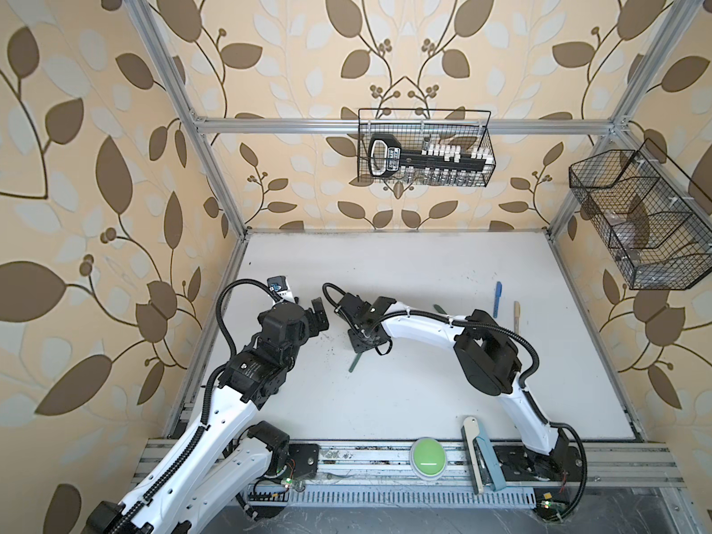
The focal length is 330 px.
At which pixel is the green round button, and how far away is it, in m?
(428, 459), 0.732 m
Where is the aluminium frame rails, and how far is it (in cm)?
(348, 464), 76.3 cm
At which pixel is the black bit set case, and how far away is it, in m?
(431, 163), 0.846 m
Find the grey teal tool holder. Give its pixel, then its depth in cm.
(484, 469), 72.0 cm
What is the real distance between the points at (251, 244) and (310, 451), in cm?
73.9
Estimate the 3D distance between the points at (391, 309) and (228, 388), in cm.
33.3
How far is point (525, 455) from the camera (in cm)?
74.2
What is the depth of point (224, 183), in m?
1.10
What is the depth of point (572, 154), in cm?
101.1
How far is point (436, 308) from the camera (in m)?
1.02
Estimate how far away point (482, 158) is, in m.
0.84
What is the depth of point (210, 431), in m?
0.46
